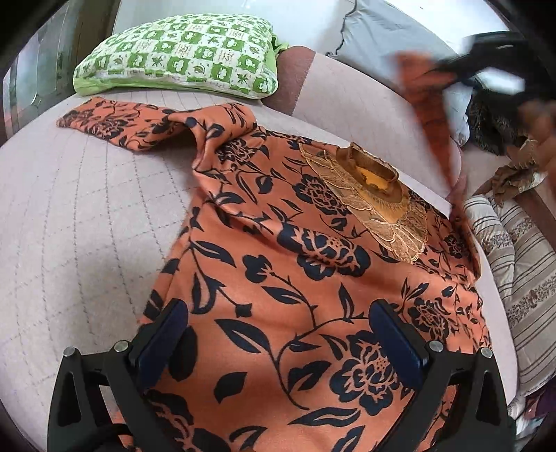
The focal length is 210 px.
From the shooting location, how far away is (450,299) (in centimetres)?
21.3

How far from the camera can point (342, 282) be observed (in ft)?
0.602

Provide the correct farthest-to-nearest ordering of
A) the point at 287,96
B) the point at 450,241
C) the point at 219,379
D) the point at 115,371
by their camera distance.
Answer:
the point at 287,96, the point at 450,241, the point at 219,379, the point at 115,371

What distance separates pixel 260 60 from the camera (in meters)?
0.355

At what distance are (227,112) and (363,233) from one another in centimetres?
21.6

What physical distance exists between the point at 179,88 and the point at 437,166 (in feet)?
2.671

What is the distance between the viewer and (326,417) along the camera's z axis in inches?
3.88

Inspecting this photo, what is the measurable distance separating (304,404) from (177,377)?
7.7 cm

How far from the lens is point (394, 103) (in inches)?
19.24

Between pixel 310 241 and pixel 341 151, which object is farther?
pixel 341 151

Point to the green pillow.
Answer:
(181,52)

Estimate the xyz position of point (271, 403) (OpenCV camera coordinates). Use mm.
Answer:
(-2, 97, 98)

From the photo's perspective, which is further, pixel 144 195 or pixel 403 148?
pixel 403 148

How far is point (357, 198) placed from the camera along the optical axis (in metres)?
0.296

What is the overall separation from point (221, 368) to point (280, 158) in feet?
0.873

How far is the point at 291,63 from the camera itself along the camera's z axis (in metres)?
0.456

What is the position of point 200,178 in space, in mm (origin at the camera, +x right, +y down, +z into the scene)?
(-65, -51, 172)

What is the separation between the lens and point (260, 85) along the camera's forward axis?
0.387m

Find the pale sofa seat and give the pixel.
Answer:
[70, 226]
